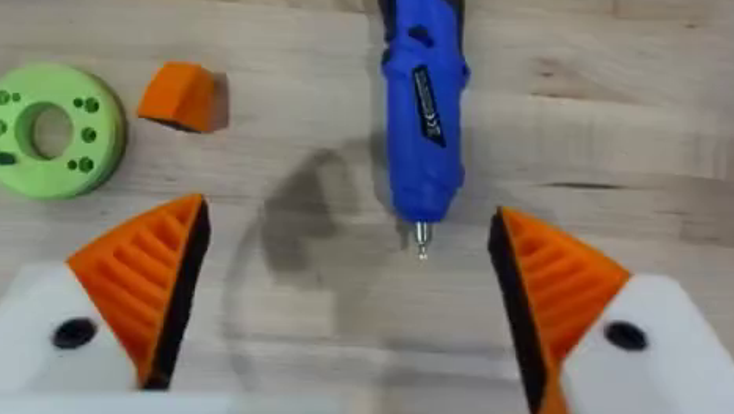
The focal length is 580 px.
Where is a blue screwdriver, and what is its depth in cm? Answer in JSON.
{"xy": [426, 71], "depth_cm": 34.8}
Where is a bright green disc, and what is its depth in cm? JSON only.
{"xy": [46, 85], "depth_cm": 36.8}
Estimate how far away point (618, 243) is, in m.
0.391
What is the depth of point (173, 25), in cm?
38.9
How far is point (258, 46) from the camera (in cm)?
39.0
